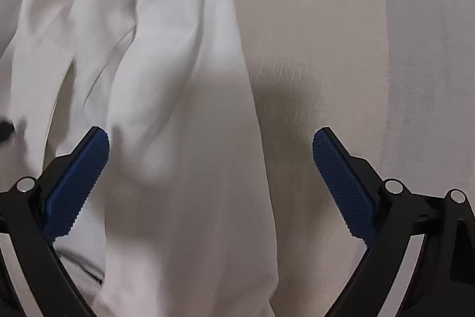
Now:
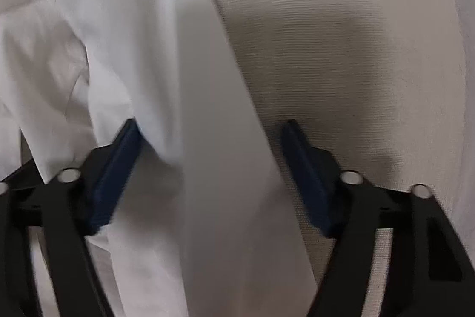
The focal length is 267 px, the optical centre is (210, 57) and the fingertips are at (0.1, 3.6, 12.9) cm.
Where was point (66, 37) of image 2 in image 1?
[125, 8]
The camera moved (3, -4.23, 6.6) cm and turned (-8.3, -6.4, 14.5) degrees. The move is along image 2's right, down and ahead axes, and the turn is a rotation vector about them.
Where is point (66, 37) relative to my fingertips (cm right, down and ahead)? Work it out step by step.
Same point in image 1: (125, 8)
Lens distortion: too large to triangulate
Estimated depth ~ 14.3 cm
Right of the camera ~ -8.7 cm
Down from the camera ~ -1.2 cm
Offset = (right, down, depth) - fingertips = (-8.7, -1.2, 14.3) - (0.1, 3.6, 12.9) = (-8.8, -4.8, 1.4) cm
Would the fingertips close on that exact spot? no
